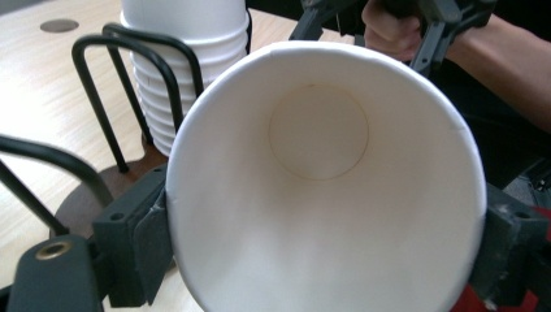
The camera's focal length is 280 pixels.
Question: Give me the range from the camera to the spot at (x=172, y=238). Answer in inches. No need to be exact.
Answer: 3 in

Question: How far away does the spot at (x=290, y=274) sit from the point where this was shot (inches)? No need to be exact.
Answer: 4 in

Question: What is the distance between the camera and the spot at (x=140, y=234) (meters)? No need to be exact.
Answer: 0.06 m

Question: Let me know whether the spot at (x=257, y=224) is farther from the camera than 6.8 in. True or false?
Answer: False

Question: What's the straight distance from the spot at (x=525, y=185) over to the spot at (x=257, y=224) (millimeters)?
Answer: 1513 mm

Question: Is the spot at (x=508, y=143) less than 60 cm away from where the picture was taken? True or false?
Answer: True

